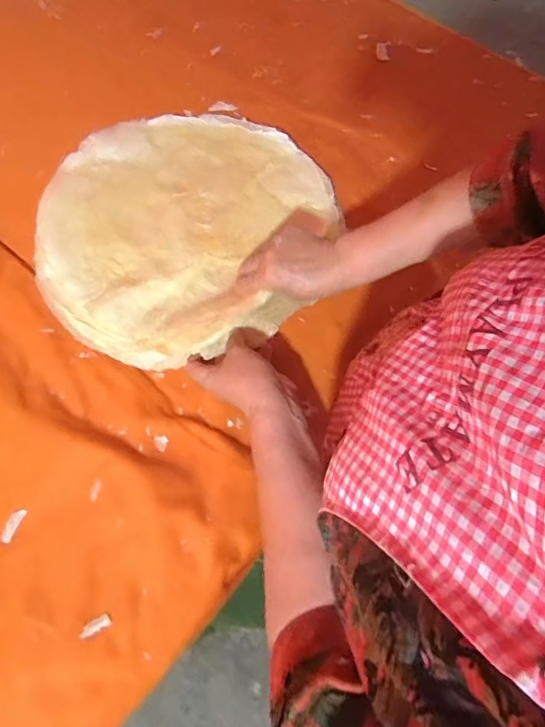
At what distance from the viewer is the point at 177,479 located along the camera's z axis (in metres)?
0.50

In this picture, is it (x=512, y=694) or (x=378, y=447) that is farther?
(x=378, y=447)

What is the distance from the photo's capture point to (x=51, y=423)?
50.6 cm

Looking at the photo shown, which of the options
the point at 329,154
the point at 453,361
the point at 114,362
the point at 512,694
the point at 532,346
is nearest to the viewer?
the point at 512,694

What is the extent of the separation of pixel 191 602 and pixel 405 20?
99.1 cm

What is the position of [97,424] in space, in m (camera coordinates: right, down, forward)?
(-0.184, 0.056, 0.512)

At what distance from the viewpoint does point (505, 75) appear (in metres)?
0.75

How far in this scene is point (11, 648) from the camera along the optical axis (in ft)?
1.45

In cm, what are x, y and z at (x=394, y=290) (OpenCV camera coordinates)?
(16.0, -10.2, 60.1)

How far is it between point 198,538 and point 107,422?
0.482 feet

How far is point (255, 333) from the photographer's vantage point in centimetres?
54.4

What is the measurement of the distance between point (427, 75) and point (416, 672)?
33.99 inches

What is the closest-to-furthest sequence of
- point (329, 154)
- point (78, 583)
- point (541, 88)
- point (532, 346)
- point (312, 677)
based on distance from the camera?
point (532, 346), point (312, 677), point (78, 583), point (329, 154), point (541, 88)

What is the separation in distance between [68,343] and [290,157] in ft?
1.31

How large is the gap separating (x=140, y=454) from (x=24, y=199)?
0.40m

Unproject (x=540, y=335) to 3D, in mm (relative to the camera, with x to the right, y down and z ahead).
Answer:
(132, -17, 233)

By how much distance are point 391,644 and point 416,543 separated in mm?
42

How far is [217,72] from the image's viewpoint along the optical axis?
733 mm

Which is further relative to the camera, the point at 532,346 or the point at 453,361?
the point at 453,361

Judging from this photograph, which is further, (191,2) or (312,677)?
(191,2)

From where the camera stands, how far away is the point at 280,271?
48.1 centimetres

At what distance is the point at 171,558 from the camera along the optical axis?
1.564 ft

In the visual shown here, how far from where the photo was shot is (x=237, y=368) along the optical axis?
478 mm
